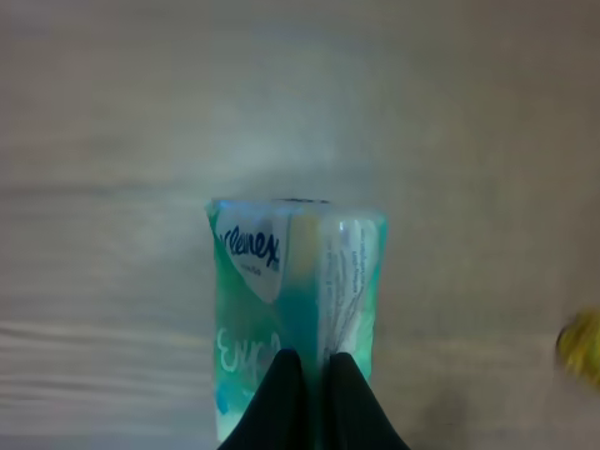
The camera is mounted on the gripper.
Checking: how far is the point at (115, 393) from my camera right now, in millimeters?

About 277 mm.

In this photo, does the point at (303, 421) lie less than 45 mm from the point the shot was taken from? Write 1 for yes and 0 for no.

0

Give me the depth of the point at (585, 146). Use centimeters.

That's 30 cm.

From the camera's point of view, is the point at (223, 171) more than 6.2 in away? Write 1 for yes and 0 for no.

1

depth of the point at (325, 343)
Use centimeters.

9 cm.

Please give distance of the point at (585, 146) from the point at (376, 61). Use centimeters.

roughly 18 cm

